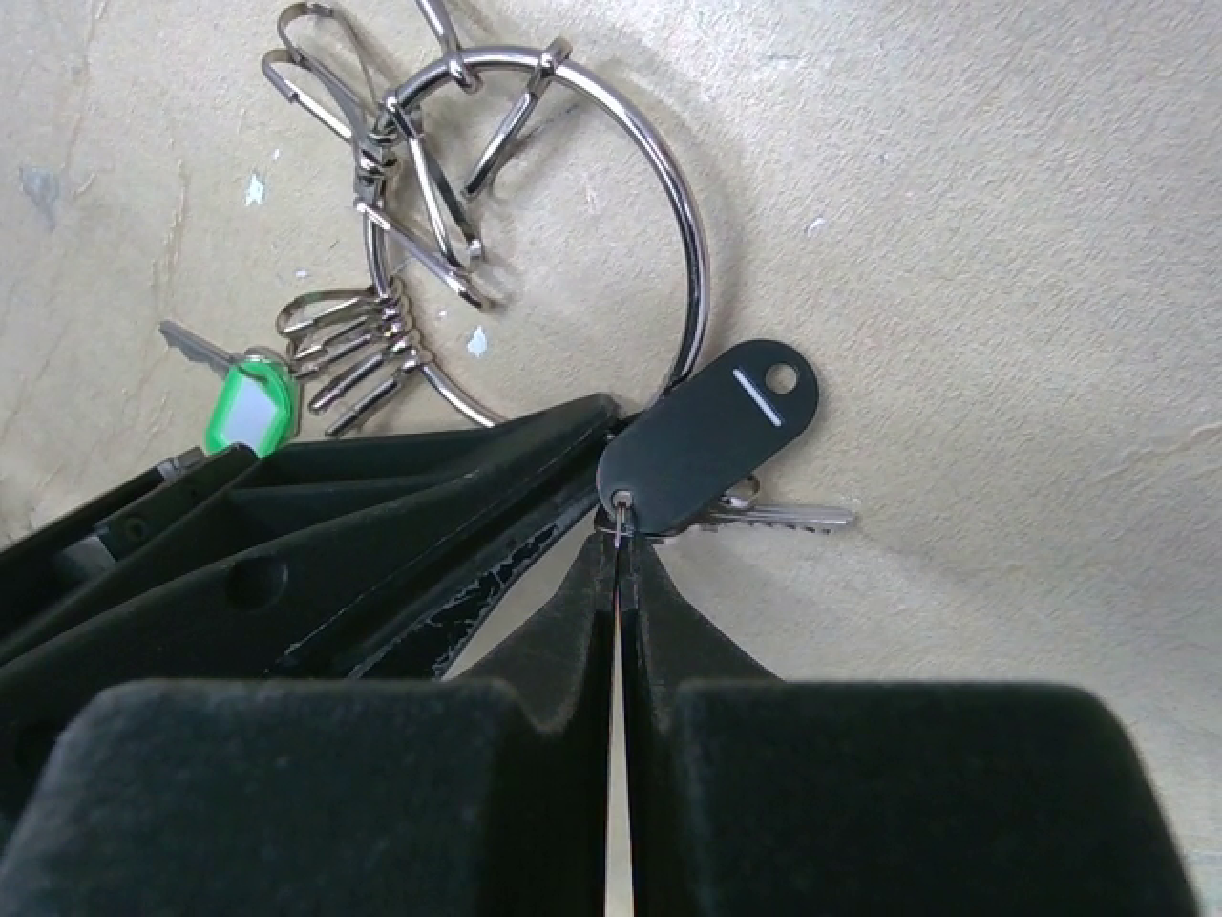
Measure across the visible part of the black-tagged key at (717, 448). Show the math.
True size ≈ 2.2 cm
Edge pixels: (673, 392), (741, 479)
Size in the image = √((741 - 673)² + (479 - 392)²) = 110 px
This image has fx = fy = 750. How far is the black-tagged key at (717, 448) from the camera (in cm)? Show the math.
Distance from the camera = focal length × true size / size in the image = 750 × 2.2 / 110 = 15.0 cm
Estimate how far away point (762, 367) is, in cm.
14.6
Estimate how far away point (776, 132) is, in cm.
13.6
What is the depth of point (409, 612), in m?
0.132
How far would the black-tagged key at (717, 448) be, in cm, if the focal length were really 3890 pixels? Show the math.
Distance from the camera = focal length × true size / size in the image = 3890 × 2.2 / 110 = 77.8 cm
